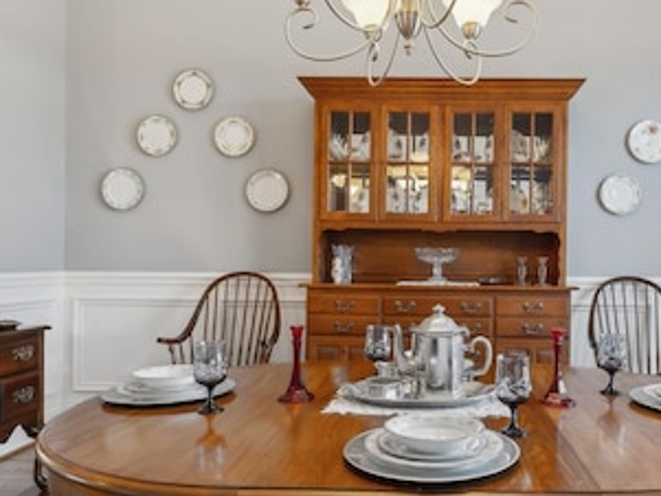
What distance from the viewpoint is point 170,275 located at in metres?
3.96

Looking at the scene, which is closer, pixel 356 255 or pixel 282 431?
pixel 282 431

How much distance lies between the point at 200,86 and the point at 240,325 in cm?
149

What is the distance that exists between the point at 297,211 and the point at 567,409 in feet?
8.58

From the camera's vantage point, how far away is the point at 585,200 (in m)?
3.50

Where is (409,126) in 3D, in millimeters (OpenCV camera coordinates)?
(456, -666, 3318)

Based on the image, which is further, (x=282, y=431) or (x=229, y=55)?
(x=229, y=55)

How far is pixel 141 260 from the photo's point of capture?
13.2 ft

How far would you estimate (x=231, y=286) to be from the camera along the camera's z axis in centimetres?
388

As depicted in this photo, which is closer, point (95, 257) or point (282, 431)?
point (282, 431)

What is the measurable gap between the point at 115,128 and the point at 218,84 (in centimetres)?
69

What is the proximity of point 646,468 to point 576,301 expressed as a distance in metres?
2.67

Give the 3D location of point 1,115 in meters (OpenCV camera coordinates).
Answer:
(-1.72, -0.70, 3.67)

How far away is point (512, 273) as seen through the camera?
349 cm

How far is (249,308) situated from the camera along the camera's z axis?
12.6 feet

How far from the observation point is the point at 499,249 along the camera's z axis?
353 cm

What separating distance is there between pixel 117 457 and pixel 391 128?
2.52 meters

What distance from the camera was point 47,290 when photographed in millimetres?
3948

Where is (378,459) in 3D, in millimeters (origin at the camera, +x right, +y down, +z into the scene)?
(91, 376, 1051)

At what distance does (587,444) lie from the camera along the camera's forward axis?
114 centimetres

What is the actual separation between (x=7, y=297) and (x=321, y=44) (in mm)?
2282
